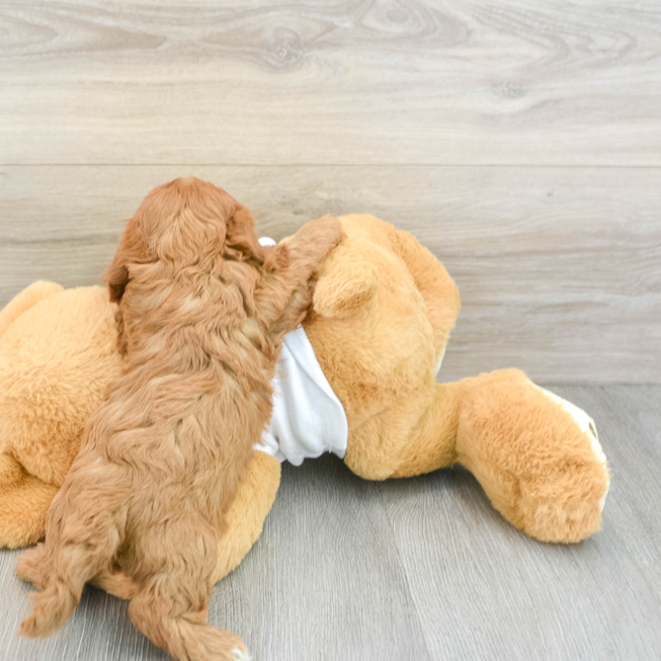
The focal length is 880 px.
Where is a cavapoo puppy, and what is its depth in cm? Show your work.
Position in the image: (175, 416)
Edges: (135, 623), (236, 201)
Size in pixels = √((236 - 135)² + (623 - 201)²) = 434 px
Actual size ≈ 28.4 cm
Depth = focal length · actual size / size in pixels = 880 · 28.4 / 434 = 57.6 cm
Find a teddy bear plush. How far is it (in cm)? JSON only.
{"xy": [317, 402], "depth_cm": 63.9}
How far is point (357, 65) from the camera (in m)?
0.715
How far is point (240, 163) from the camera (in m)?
0.743
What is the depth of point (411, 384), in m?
0.639
